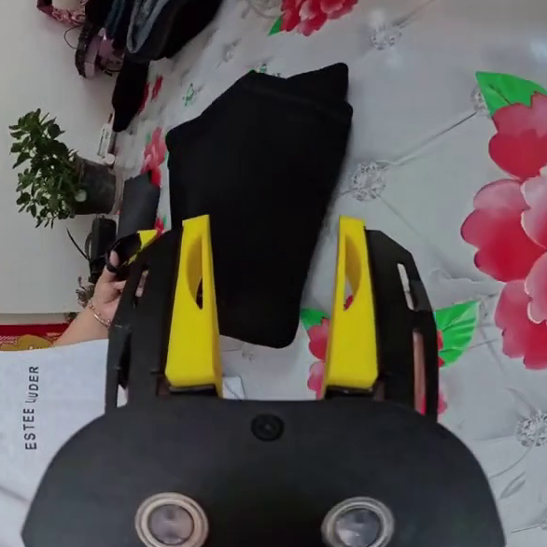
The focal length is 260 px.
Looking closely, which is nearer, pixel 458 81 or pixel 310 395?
pixel 458 81

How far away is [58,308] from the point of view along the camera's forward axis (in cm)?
129.8

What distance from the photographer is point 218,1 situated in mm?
359

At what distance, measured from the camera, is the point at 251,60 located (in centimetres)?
30.5

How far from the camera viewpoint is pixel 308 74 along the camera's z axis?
21.8cm

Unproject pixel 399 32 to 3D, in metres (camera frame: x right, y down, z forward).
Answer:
(0.123, -0.213, 0.157)

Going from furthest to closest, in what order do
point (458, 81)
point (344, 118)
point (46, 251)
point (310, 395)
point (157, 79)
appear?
1. point (46, 251)
2. point (157, 79)
3. point (310, 395)
4. point (344, 118)
5. point (458, 81)

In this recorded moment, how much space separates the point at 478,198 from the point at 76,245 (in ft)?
5.11

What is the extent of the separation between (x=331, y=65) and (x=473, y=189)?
0.598 ft

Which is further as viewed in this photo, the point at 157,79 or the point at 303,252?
the point at 157,79

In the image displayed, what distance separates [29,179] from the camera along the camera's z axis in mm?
663

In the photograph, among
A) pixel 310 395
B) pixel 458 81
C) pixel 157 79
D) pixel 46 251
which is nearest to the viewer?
pixel 458 81

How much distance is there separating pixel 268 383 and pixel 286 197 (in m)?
0.21

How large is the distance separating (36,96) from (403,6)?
5.089 feet

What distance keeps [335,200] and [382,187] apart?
47 mm

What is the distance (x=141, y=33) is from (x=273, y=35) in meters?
0.41

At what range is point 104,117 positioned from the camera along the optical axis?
3.340ft

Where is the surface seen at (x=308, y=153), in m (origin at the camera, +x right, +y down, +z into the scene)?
(0.032, -0.102, 0.208)

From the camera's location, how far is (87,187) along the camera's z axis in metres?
0.75

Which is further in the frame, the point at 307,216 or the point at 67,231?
the point at 67,231

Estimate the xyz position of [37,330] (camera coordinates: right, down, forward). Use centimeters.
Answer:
(-158.4, 48.2, 134.2)

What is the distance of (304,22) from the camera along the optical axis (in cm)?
22.9

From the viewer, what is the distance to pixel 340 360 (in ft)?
0.23
